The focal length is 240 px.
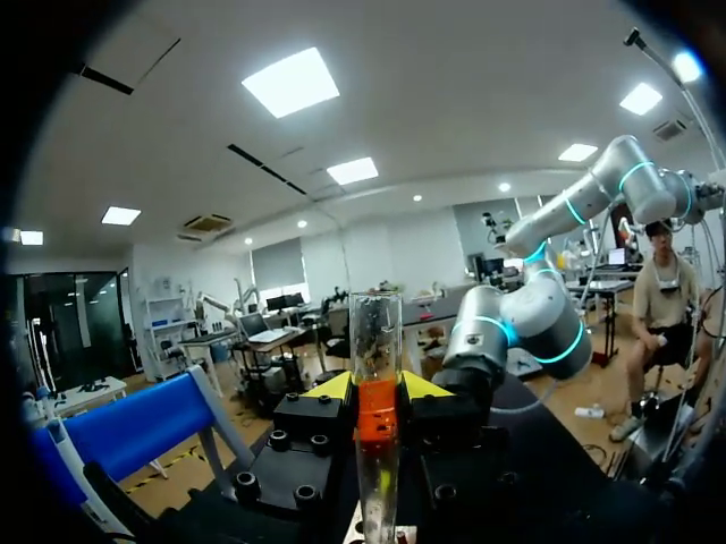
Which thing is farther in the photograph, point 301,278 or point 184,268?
point 301,278

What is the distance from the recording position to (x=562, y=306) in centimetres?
25.5

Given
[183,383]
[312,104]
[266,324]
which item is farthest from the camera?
[266,324]

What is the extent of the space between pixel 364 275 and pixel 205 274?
3.634m

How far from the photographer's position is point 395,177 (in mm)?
3466

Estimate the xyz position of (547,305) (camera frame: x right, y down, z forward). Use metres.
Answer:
(0.231, 0.029, 0.263)

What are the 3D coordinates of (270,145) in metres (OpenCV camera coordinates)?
(-1.059, -1.403, 1.987)

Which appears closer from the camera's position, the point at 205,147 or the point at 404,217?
the point at 205,147

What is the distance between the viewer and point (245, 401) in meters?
2.207

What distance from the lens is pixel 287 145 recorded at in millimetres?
2077

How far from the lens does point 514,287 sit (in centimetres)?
427.5

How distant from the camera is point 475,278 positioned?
489.4 centimetres

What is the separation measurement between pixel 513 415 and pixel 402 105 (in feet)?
7.731

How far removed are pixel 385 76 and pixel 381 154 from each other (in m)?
1.325

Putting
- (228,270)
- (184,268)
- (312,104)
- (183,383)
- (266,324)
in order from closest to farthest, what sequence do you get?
(183,383)
(312,104)
(266,324)
(184,268)
(228,270)

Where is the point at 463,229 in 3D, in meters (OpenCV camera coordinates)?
(1.972, -1.211, 5.043)

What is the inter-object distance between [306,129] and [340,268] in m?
3.577

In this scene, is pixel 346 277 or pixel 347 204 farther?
pixel 346 277

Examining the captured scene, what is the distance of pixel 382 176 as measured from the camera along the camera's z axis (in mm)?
3361

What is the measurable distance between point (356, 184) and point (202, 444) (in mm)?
3724

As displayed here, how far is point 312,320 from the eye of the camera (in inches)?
98.91

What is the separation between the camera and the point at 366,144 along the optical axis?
7.837 ft

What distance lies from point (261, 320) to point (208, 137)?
1.912 metres
